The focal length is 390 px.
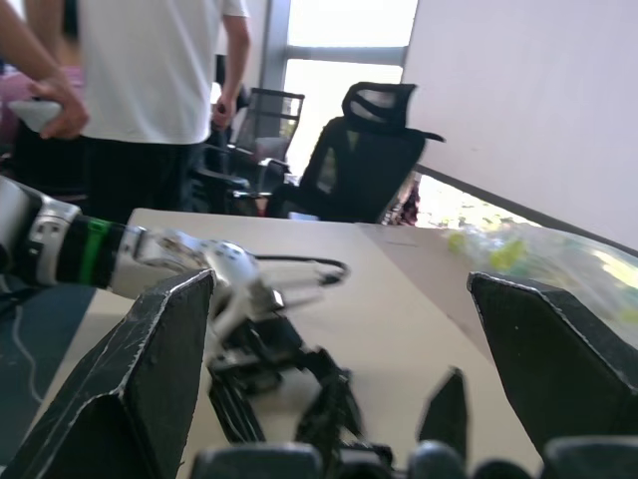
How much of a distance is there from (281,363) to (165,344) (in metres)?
0.234

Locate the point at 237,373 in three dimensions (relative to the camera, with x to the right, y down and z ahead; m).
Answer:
(-0.060, 0.100, 0.292)

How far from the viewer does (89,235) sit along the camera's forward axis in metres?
0.303

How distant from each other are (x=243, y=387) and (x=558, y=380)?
259mm

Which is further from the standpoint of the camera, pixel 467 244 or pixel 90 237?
pixel 467 244

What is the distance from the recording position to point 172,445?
0.070 meters

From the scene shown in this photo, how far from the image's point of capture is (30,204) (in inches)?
11.49

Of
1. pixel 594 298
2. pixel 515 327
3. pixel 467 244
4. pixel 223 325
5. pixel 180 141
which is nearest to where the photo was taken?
pixel 515 327

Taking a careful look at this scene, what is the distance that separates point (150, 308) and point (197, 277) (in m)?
0.024

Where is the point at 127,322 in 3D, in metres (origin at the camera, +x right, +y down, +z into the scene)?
(-0.034, 0.015, 0.070)

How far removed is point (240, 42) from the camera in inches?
41.49

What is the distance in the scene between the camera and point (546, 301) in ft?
0.242

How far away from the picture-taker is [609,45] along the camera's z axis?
0.799 m

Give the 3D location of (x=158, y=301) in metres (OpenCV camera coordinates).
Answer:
(-0.031, 0.012, 0.075)

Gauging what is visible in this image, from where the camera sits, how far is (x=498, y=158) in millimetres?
1004

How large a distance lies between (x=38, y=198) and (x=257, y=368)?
21.5 cm

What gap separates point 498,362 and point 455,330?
1.277 ft

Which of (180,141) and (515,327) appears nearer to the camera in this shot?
(515,327)

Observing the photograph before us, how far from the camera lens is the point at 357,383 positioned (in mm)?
337

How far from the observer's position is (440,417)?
0.182 m

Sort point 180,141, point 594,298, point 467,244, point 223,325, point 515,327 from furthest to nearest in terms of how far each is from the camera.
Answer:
point 180,141, point 467,244, point 594,298, point 223,325, point 515,327

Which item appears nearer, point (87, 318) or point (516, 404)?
point (516, 404)
